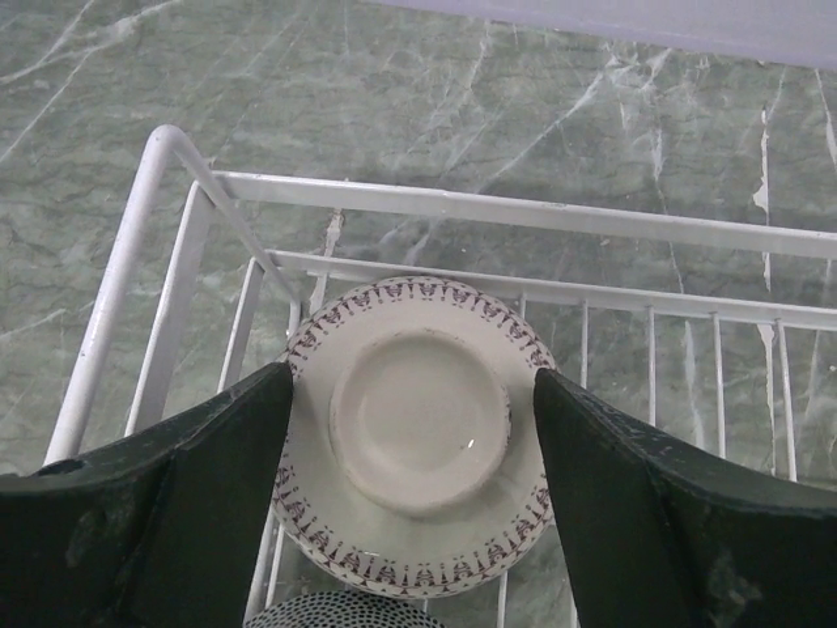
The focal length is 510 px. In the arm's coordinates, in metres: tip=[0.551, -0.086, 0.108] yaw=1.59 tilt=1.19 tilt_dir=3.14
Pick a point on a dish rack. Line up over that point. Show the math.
Dish rack: at (216, 190)
Going straight down, the gripper lands at: (421, 381)
Gap right in the picture: about -0.059 m
Gap up in the picture: about 0.050 m
Picture right, in the arm's axes = (cos(yaw), sin(yaw)) = (cos(1.59), sin(1.59)) = (-0.019, 1.000)
Picture up, in the arm's axes = (-sin(yaw), cos(yaw)) = (-1.000, -0.019)
Move = gap right * picture right + gap up * picture up = -0.059 * (-0.019, 1.000) + 0.050 * (-1.000, -0.019) = (-0.049, -0.060) m
Target = tip + move = (0.551, -0.086) + (-0.049, -0.060) = (0.502, -0.146) m
Distance to move = sqrt((-0.049)^2 + (-0.060)^2) = 0.077 m
Lined up before the move (within 0.02 m)? 0.077 >= 0.02, so no
